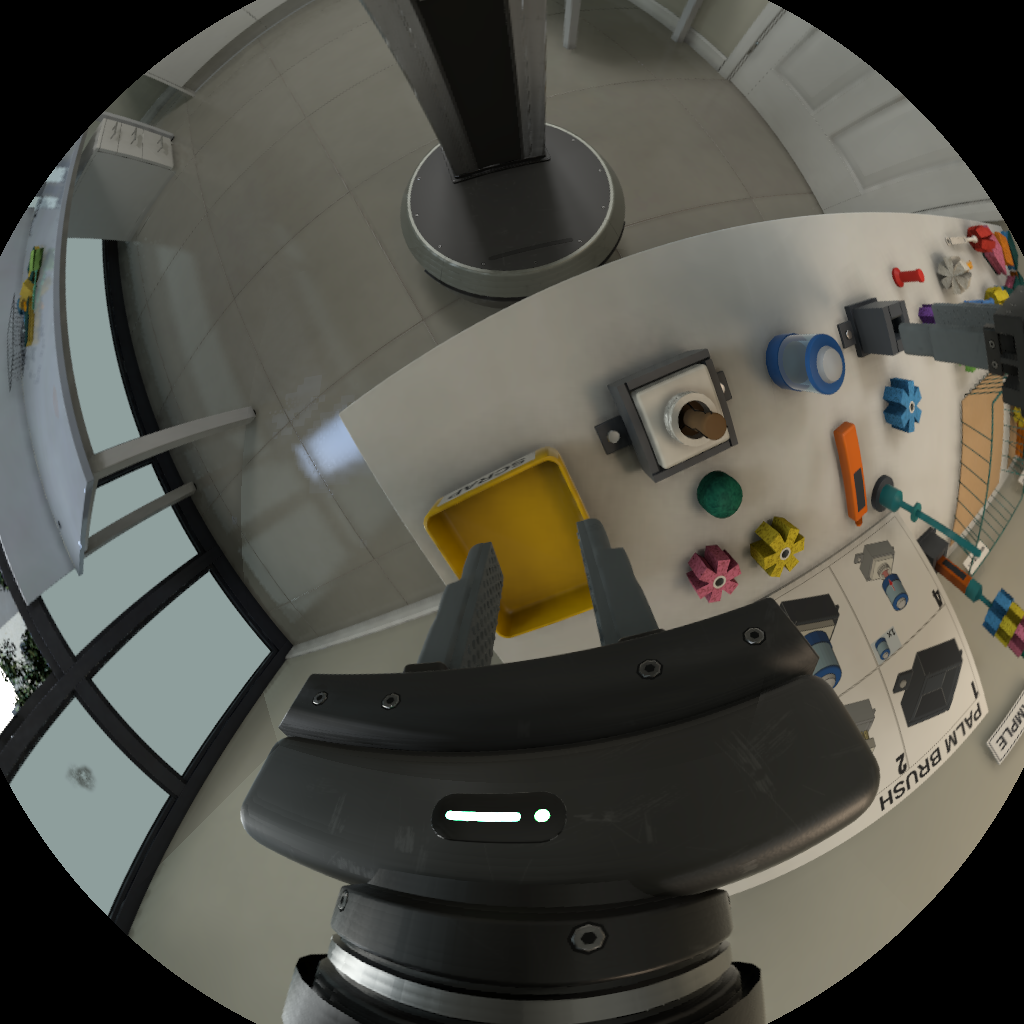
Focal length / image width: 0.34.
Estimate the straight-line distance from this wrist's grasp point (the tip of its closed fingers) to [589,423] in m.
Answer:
0.13

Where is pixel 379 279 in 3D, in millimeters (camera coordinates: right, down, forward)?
(-406, -713, 837)

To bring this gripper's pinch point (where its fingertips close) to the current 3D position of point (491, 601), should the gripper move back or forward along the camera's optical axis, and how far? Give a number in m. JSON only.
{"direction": "back", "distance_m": 0.025}

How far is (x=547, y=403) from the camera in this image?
0.797ft

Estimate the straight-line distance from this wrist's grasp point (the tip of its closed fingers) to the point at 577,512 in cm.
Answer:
12.7

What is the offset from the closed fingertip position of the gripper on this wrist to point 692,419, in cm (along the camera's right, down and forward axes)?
(9.5, -7.2, 2.8)

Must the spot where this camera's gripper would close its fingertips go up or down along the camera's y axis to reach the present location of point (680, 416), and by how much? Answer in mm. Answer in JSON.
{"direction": "up", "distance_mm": 77}

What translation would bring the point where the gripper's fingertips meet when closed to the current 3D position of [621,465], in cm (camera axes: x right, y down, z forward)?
(7.3, -5.3, 10.5)

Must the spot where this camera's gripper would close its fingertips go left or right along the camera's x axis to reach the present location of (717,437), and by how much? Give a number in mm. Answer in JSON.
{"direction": "right", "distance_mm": 102}

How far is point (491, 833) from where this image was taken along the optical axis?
31 mm

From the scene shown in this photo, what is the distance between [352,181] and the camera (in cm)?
68.3

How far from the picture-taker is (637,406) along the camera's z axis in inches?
8.17

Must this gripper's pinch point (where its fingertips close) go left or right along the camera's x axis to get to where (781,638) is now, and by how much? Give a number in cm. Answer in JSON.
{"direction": "right", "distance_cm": 3.6}

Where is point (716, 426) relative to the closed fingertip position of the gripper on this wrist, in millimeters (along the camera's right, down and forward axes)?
(100, -64, 11)

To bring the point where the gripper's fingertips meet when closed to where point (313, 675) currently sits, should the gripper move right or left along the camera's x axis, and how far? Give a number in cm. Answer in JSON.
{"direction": "left", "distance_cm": 6.3}

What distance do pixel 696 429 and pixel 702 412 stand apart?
0.01 m

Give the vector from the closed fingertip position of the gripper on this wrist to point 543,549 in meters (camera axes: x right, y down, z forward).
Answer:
(0.015, 0.014, 0.134)

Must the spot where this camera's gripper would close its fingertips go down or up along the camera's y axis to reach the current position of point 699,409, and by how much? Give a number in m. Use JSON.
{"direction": "up", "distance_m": 0.082}

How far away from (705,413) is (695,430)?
1.7 cm

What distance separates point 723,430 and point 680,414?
36 millimetres
